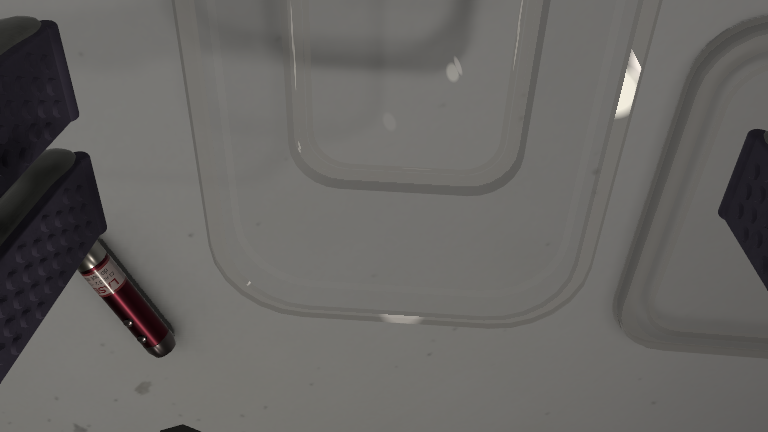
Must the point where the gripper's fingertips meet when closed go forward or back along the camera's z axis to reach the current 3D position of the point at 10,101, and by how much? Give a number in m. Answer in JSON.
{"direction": "back", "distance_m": 0.024}

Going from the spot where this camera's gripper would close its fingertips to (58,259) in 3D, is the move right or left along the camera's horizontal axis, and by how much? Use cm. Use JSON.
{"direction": "left", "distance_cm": 6.2}

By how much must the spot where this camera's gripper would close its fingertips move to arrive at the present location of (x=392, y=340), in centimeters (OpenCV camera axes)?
(0.0, 7.1, 20.4)

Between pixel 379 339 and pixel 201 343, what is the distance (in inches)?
3.45

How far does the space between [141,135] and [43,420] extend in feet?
0.672

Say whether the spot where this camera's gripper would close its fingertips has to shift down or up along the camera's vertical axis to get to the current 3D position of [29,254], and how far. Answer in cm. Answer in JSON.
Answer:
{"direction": "down", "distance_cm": 1.9}

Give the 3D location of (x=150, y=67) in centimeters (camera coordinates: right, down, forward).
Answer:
(-8.6, -5.5, 25.9)

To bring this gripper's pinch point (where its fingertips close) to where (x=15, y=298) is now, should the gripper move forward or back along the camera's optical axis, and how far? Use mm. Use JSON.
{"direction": "back", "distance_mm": 18}

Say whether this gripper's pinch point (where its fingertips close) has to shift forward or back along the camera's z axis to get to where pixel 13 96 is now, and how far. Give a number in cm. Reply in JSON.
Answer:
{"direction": "back", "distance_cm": 2.3}

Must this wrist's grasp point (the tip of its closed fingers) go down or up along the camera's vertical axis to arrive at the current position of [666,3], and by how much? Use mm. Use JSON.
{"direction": "up", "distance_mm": 58}

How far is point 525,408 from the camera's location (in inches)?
14.16

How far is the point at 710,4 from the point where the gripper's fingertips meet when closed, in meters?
0.157

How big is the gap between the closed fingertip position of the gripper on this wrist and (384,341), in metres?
0.217

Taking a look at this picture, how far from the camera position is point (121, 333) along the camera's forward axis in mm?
344

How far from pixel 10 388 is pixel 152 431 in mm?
77

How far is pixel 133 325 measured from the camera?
321 millimetres

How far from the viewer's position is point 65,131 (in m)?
0.278

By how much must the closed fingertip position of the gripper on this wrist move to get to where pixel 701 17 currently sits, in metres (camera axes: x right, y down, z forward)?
(0.103, -0.054, 0.105)

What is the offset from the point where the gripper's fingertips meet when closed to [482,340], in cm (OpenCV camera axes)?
(4.3, 7.1, 20.1)

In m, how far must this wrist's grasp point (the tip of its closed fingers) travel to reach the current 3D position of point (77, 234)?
0.063
